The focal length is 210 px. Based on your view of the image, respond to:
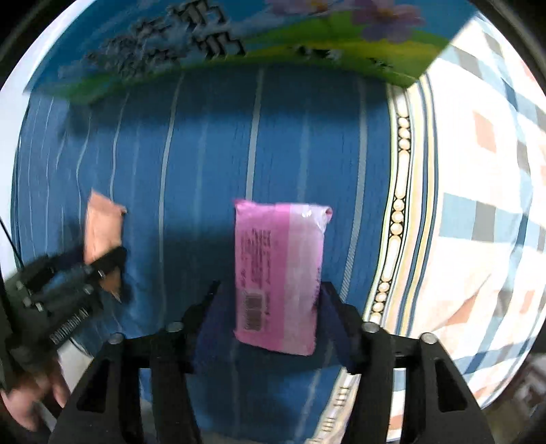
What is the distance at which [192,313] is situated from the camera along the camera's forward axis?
8.7 cm

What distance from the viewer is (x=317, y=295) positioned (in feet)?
0.35

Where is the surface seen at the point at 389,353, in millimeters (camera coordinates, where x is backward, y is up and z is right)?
(-51, -39, 37)

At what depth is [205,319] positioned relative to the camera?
8.5 cm

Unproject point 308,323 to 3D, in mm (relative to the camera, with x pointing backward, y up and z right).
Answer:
(-108, -51, 20)

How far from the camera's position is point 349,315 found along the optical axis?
7.6 centimetres

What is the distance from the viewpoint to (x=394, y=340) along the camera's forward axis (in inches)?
2.36

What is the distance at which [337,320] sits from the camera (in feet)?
0.26

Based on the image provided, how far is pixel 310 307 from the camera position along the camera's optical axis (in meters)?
0.11

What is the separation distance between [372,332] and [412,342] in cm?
1.8

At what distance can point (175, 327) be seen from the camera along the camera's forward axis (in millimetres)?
76

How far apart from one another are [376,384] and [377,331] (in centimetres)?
2.5

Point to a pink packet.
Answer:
[280, 273]

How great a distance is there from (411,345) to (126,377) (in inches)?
4.24
